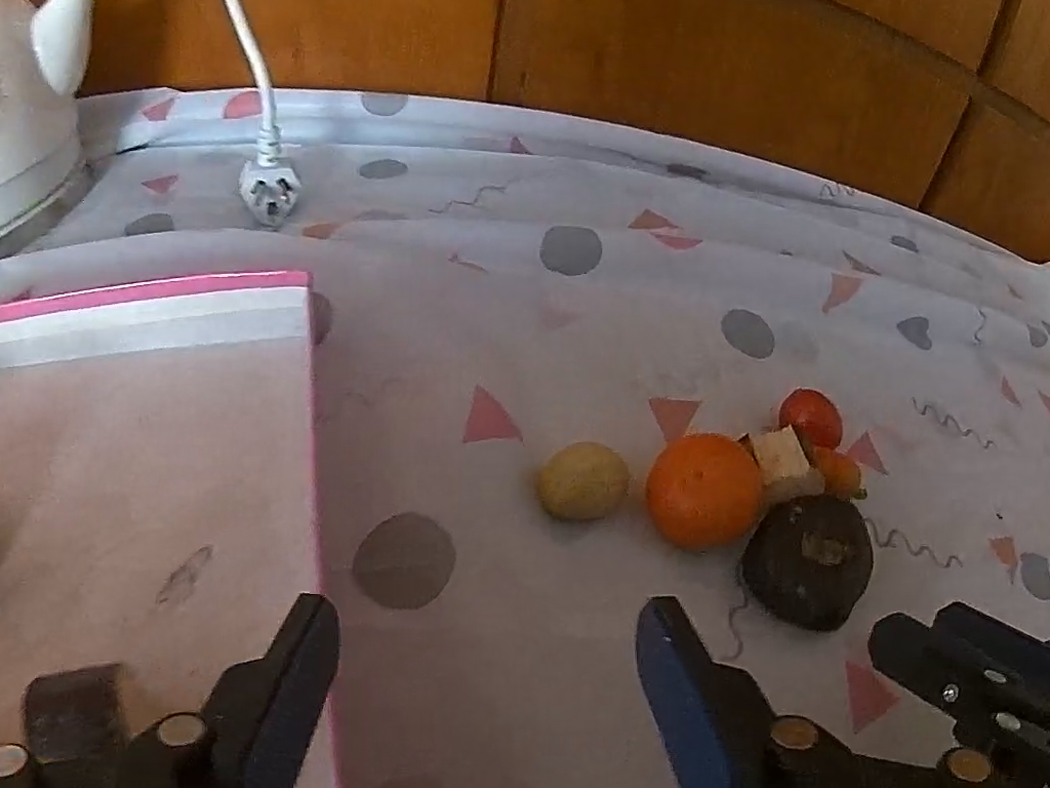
<question>camera to the pink-rimmed white tray distance pls
(Unit: meters) Digits only.</question>
<answer>0.200</answer>
<question>Judging by the image, how wide do you think the small tan fruit @ 583,481 is? (Unit: meters) Digits only.</question>
<answer>0.030</answer>
<question>Give me the direct distance from the small tan fruit @ 583,481 to the pink-rimmed white tray @ 128,439. (Unit: meters) Digits only.</question>
<answer>0.160</answer>
